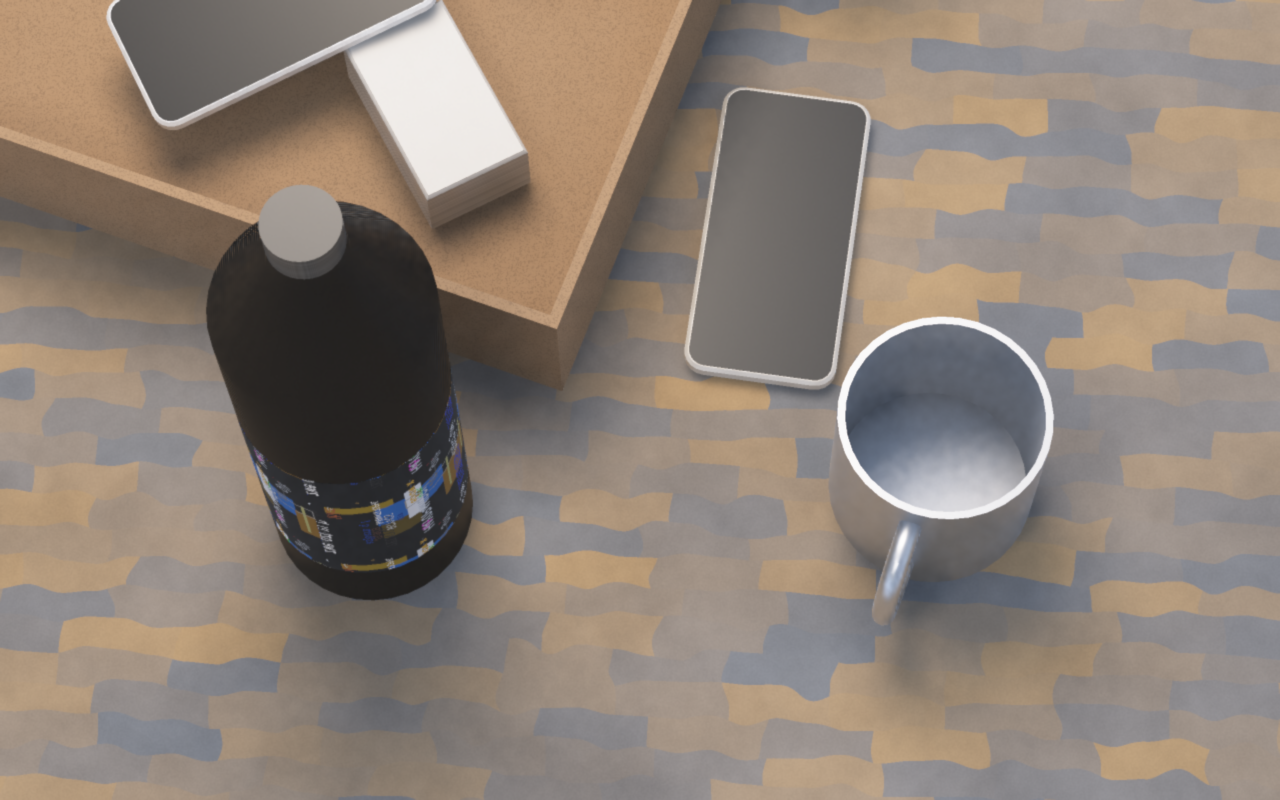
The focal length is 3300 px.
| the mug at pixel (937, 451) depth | 1.47 m. |
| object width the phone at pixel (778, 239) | 0.07 m. |
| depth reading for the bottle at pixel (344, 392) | 1.23 m. |
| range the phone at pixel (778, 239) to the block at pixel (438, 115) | 0.16 m. |
